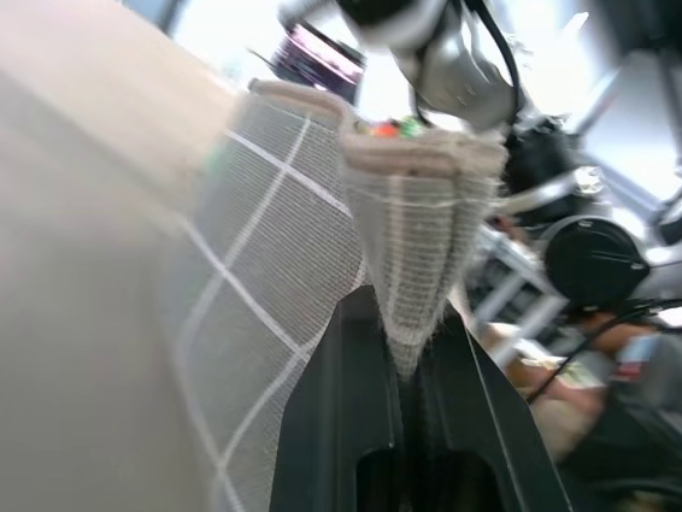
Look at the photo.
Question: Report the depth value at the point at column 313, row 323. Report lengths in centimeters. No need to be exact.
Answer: 12 centimeters

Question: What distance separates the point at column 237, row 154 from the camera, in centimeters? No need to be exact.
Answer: 17 centimeters

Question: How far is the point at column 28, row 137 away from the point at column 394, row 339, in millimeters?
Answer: 239 millimeters

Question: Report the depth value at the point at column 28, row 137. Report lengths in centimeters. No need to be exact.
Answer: 23 centimeters

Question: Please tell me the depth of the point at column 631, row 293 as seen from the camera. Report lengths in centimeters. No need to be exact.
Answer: 32 centimeters

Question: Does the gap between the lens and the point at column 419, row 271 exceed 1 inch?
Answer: yep

